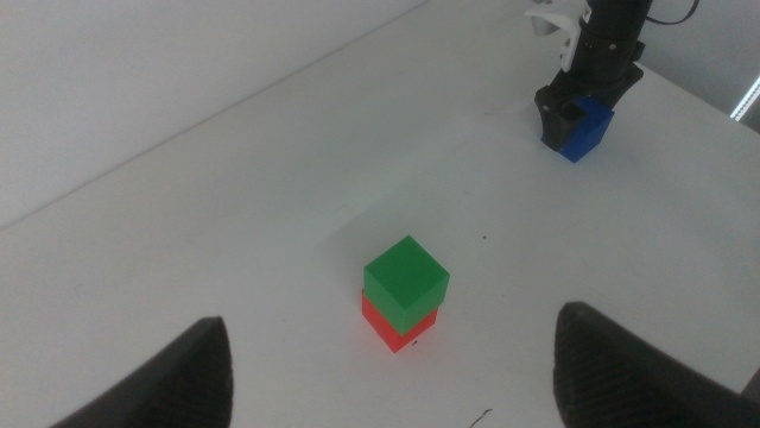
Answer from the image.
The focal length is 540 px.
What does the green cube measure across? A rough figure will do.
~6cm
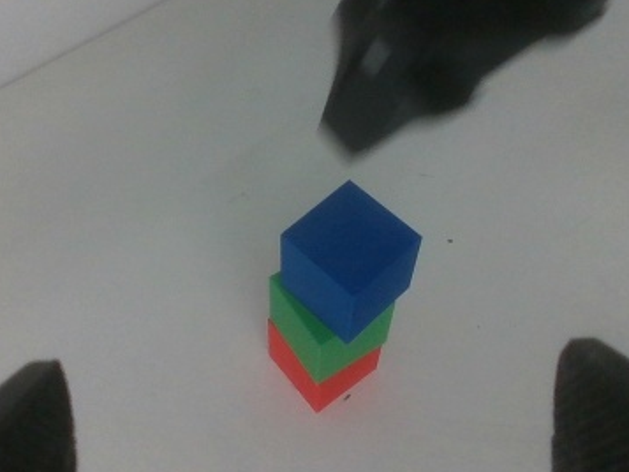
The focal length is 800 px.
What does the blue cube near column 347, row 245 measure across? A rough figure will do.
~7cm
